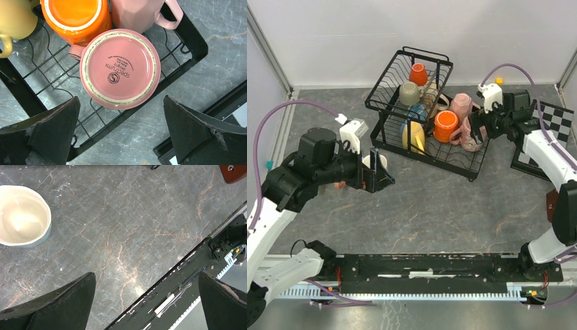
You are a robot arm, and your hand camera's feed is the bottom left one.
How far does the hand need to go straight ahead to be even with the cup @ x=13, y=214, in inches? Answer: about 6.7 in
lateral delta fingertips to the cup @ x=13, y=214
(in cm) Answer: left by 23.4 cm
